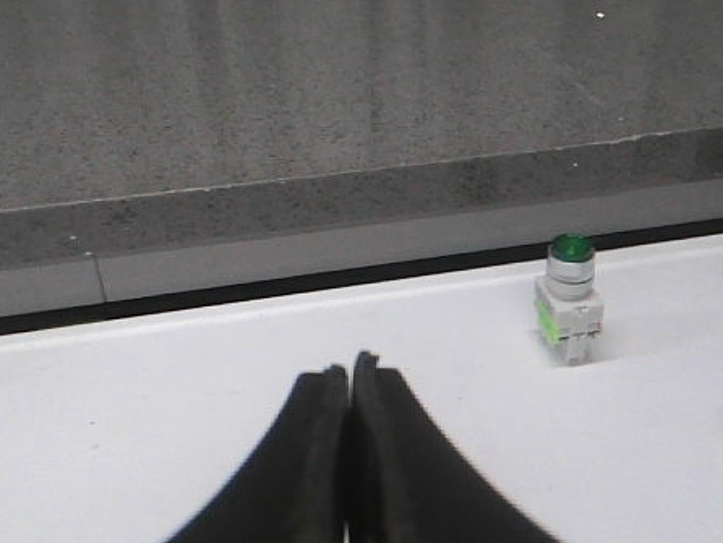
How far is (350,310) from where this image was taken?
1.814ft

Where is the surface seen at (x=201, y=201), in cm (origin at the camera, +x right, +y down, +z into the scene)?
(-10.3, -4.5, 50.8)

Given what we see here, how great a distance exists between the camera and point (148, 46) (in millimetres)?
721

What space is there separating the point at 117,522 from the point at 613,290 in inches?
13.92

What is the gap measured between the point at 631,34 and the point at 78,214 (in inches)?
19.50

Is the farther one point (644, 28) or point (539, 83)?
point (644, 28)

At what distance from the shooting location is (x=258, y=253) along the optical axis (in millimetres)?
554

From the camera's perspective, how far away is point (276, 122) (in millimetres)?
581

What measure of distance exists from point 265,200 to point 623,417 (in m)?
0.255

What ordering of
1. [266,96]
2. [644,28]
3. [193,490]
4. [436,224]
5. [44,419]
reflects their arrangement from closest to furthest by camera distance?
[193,490] → [44,419] → [436,224] → [266,96] → [644,28]

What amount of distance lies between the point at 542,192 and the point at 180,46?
1.216ft

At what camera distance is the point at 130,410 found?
479mm

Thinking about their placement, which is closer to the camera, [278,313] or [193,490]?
[193,490]

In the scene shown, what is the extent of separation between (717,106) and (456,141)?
0.194 meters

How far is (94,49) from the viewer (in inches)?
28.41

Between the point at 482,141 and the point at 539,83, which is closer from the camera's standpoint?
the point at 482,141

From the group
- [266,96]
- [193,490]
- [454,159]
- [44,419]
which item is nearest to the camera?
[193,490]

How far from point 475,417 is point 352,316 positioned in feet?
0.394

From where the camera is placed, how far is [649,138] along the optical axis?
544mm

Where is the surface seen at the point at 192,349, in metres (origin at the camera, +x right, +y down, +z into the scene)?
(-0.111, 0.051, 0.523)

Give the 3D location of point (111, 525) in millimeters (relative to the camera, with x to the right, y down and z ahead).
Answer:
(-128, 130, 413)

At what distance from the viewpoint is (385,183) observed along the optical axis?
52.6 cm

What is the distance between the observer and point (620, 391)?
0.481 m
